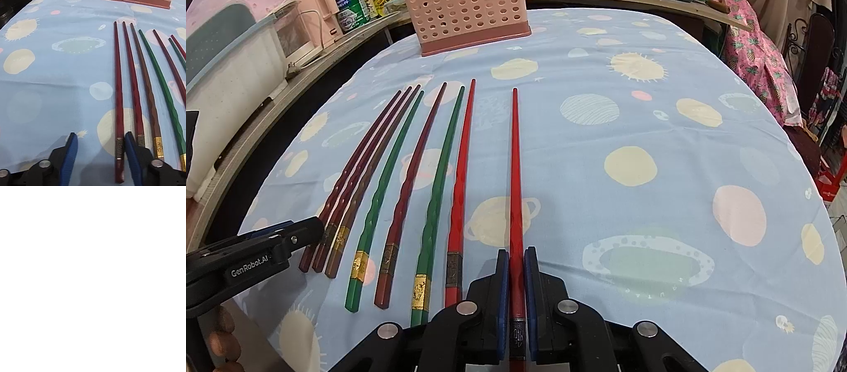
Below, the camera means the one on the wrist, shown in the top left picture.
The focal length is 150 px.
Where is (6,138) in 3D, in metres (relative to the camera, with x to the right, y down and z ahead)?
(-0.086, 0.044, 0.122)

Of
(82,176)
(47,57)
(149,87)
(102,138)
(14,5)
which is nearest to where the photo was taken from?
(82,176)

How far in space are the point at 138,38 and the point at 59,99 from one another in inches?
6.06

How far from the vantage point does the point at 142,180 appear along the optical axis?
65 millimetres

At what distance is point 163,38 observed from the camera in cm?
21.9

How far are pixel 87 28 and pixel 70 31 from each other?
28 millimetres

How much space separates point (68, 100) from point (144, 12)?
26.1 cm

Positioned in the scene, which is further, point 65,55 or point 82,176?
point 65,55

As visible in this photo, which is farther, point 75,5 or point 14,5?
point 14,5

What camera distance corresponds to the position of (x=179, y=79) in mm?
166

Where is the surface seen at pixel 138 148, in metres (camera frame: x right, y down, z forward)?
(0.031, 0.038, 0.091)

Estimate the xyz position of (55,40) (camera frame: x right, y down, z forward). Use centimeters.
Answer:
(-5.7, -7.8, 20.3)

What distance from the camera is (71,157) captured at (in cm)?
9.3

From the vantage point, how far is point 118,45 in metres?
0.199

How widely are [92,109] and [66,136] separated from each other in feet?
0.121

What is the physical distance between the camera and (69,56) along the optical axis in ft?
0.605

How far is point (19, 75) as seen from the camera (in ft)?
0.544

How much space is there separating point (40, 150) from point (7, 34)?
0.219m

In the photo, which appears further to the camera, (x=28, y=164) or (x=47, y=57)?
(x=47, y=57)

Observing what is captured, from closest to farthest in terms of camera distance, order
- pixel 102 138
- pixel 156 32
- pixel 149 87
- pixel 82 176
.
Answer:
pixel 82 176, pixel 102 138, pixel 149 87, pixel 156 32

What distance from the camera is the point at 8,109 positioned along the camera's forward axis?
0.140 meters

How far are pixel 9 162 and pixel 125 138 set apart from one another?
0.359ft

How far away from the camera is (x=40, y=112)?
0.460 ft
